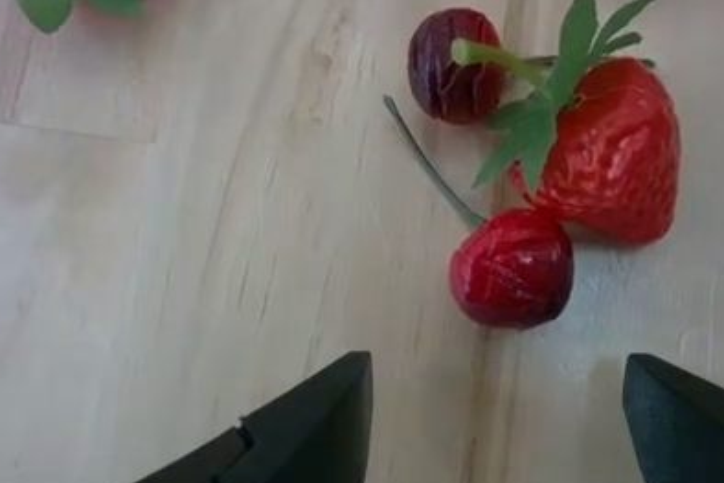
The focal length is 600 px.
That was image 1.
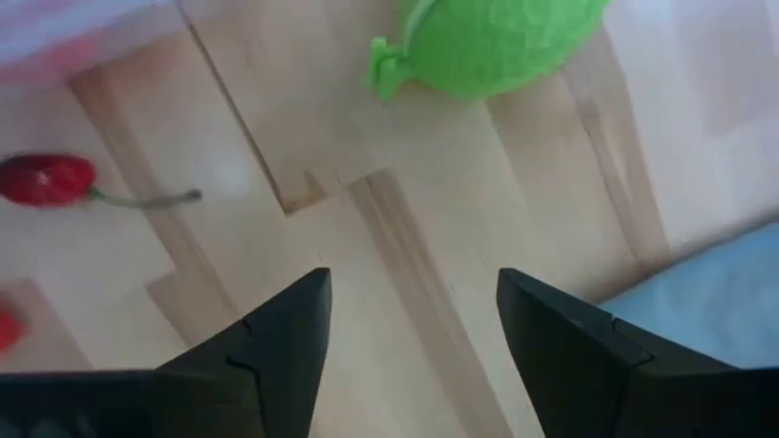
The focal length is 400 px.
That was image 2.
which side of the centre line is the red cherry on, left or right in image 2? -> Left.
